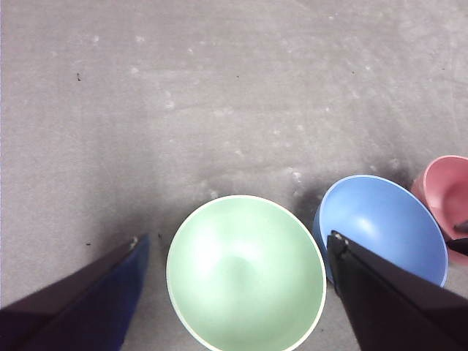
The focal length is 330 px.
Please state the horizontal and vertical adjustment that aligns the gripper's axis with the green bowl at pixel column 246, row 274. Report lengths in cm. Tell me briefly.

Shift 0.8 cm to the right and 16.2 cm down.

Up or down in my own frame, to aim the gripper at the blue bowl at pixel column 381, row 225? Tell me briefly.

Shift down.

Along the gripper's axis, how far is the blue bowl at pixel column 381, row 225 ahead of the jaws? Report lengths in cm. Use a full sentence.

Measured along the approach axis, the fingertips are short of the blue bowl at pixel column 381, row 225 by 25.8 cm.

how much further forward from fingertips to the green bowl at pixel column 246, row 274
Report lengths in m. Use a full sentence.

The fingertips would draw even with the green bowl at pixel column 246, row 274 after a forward move of 0.195 m.

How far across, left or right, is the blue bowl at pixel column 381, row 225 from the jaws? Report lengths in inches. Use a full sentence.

To be in line with the blue bowl at pixel column 381, row 225, the fingertips should slide 7.0 in to the right.

